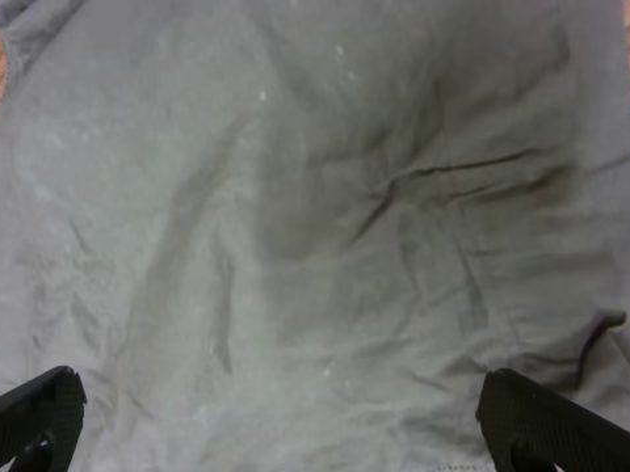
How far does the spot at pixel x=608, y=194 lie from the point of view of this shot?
17.4 centimetres.

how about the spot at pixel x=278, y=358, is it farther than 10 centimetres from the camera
Yes.

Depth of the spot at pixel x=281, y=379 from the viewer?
24.6 centimetres.

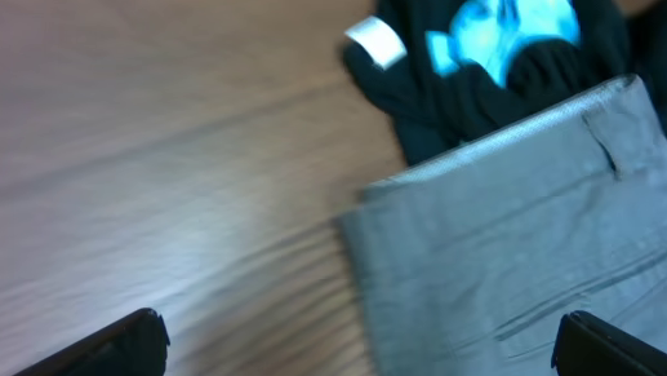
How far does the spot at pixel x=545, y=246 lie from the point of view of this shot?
24.3 centimetres.

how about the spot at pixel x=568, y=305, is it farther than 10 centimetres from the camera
Yes.

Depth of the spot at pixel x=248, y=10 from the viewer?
28.2 centimetres.

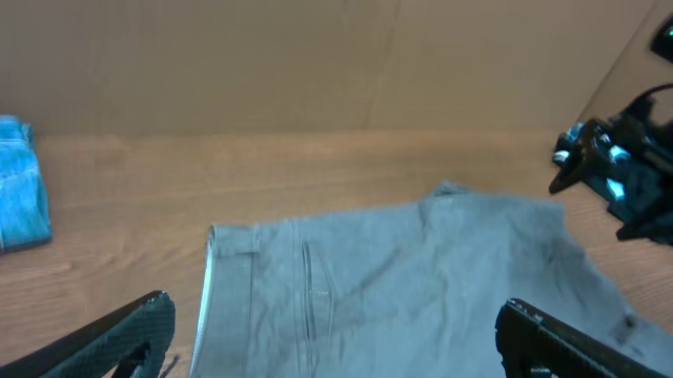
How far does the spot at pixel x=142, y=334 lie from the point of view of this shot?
8.0 centimetres.

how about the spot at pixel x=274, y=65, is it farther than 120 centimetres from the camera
No.

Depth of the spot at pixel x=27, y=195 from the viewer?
34.2 centimetres.

